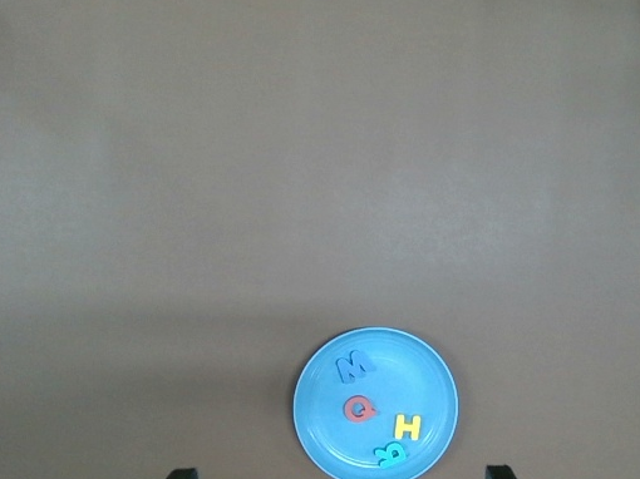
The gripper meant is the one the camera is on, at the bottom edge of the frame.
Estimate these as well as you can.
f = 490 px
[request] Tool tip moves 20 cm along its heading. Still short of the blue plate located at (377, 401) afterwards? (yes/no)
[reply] yes
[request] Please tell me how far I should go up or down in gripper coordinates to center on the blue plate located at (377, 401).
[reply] down 11.9 cm
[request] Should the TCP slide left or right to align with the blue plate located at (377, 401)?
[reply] right
